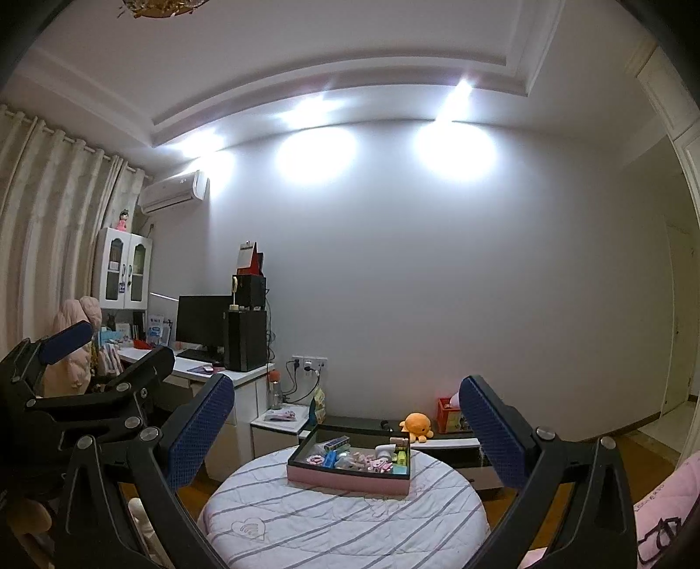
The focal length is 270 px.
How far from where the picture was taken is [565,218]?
4.733ft

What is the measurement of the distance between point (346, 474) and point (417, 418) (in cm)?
96.2

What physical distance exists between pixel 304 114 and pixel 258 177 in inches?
24.62

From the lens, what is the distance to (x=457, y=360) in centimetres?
156.1

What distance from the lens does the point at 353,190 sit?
1.755 m

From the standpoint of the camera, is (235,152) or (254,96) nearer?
(254,96)

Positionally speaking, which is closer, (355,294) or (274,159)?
(355,294)

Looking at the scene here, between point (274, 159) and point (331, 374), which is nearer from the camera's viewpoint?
point (331, 374)

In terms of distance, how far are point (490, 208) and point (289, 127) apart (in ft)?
5.472

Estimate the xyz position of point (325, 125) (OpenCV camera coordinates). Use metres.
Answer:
(-0.156, -1.402, 1.844)

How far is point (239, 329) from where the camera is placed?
148.1cm

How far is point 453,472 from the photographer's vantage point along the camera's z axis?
529mm

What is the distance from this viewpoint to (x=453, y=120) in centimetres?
164.1

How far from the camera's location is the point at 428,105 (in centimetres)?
151.6

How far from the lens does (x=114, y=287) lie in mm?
1713

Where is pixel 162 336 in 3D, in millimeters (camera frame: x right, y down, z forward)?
(-1582, 317, 1954)

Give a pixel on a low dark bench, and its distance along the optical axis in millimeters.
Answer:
(438, 439), 1279 millimeters

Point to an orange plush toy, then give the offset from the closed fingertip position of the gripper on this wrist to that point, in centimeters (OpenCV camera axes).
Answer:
[416,426], offset (38.3, 63.8, 117.6)

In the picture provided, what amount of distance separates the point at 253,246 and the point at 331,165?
0.830 metres
